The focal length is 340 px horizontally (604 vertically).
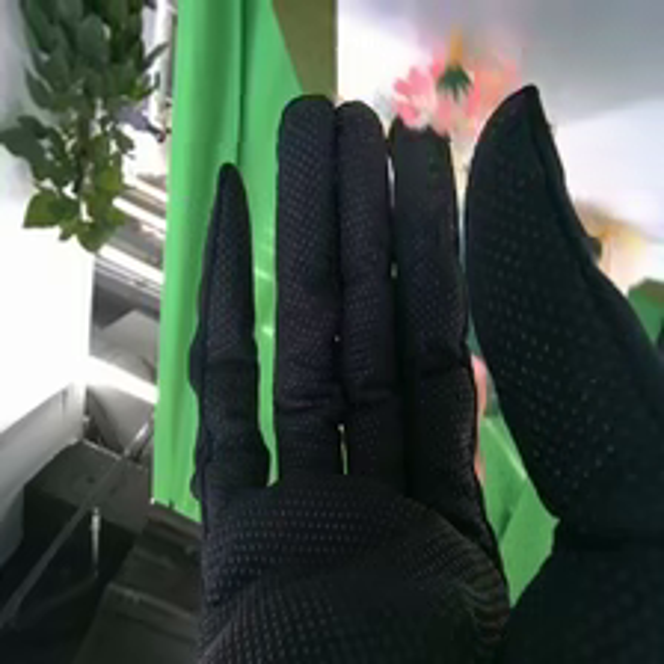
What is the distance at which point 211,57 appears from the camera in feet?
3.563

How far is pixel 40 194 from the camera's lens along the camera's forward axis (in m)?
2.489

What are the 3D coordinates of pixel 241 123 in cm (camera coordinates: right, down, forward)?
(-32.2, -40.0, 114.9)

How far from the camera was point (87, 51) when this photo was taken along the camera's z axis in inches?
95.34

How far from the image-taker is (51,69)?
2337 millimetres

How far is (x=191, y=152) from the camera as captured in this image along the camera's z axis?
3.756ft

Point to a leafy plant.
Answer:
(75, 120)

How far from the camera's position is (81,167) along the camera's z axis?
2.616m

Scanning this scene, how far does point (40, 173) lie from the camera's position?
2.422 meters

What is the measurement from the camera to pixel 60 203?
8.482ft

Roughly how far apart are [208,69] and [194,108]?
0.292ft

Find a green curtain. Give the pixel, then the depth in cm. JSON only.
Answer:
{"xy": [208, 90], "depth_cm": 110.6}

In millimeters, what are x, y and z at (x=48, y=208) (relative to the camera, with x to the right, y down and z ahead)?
(-2189, -519, 2537)
